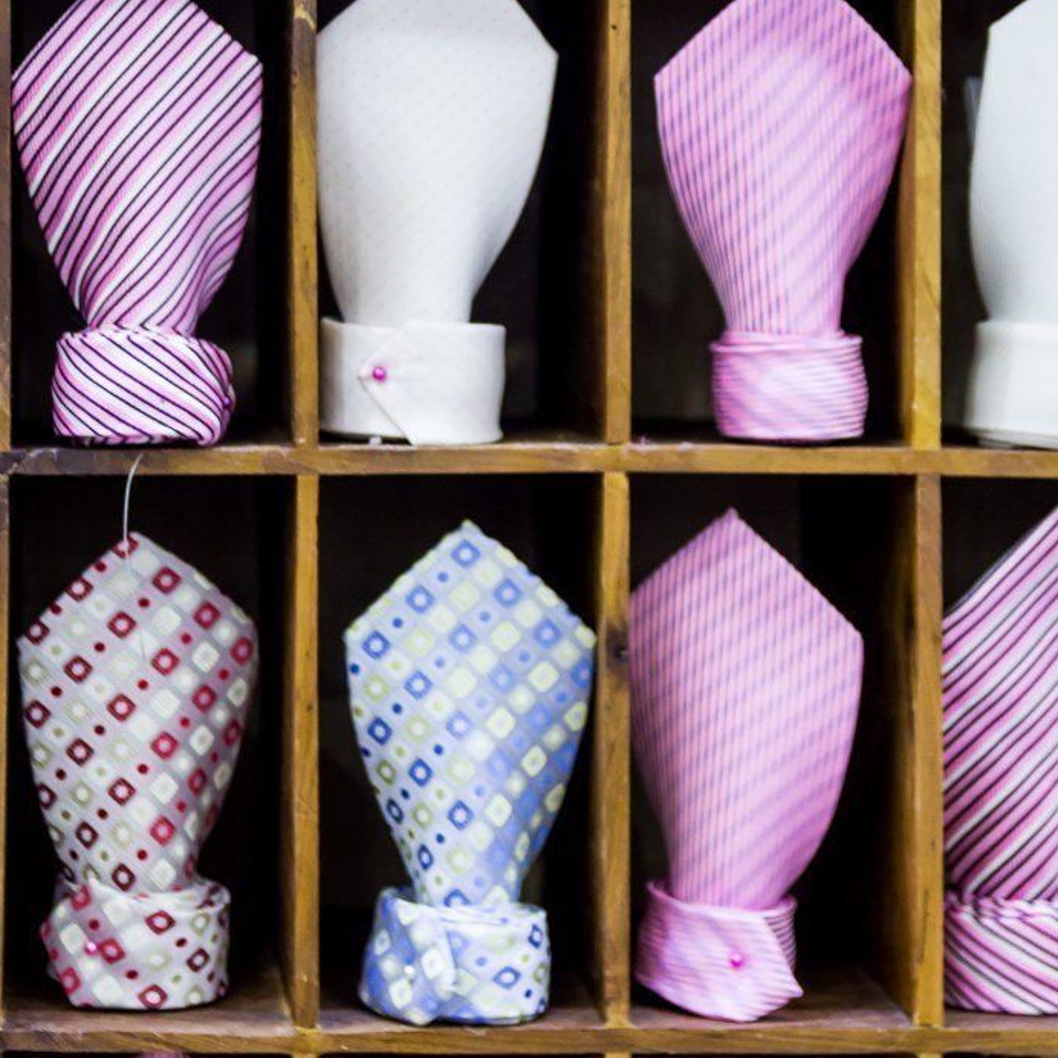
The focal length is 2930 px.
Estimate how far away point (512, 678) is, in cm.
100.9
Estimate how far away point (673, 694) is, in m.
1.029
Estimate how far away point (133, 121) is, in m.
1.000
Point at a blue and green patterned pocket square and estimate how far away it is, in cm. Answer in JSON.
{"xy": [465, 772], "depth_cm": 101.0}
